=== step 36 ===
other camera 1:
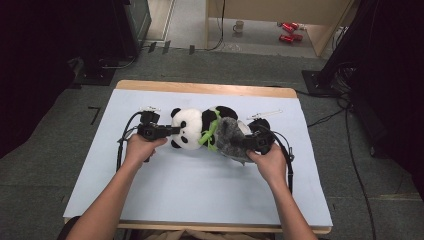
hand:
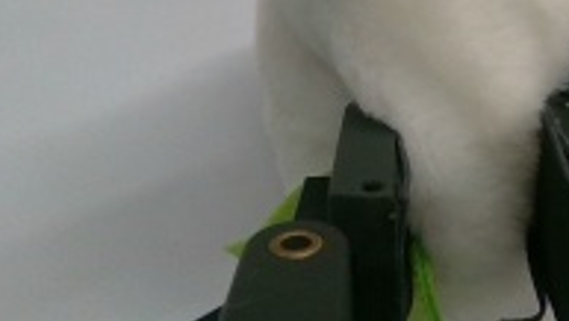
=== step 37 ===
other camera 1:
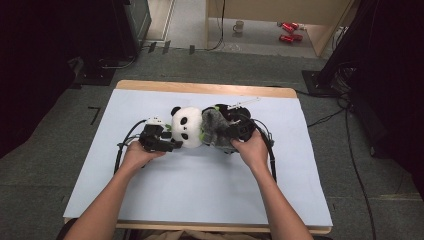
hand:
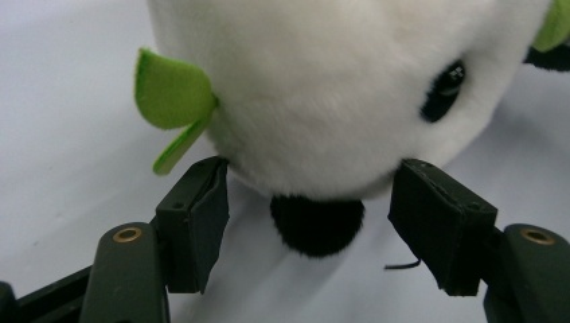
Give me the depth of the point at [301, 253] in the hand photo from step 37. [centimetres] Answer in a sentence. From the lens, the point at [301, 253] in the hand photo from step 37 is about 12.5 centimeters away.
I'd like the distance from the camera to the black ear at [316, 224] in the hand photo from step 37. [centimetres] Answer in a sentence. The estimated depth of the black ear at [316, 224] in the hand photo from step 37 from the camera is 12.4 centimeters.
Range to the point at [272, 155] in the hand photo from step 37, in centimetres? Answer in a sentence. Looking through the camera, the point at [272, 155] in the hand photo from step 37 is about 8.6 centimeters away.
